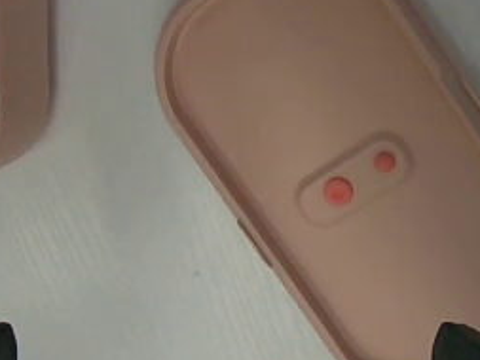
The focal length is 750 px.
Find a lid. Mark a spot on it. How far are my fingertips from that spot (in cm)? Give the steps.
Where the fingertips would meet: pixel (220, 338), depth ≈ 14.9 cm
Lid: pixel (365, 158), depth ≈ 27.8 cm
Ahead = object depth − fingertip depth = 27.8 − 14.9 = 12.9 cm
Right of the fingertips ≈ 5.2 cm
Down from the fingertips ≈ -5.0 cm
Total distance = √(ahead² + right² + down²) = √(12.9² + 5.2² + (-5.0)²) = 14.8 cm
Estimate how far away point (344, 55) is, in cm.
26.8
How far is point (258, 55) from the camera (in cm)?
27.9
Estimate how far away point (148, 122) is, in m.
0.306
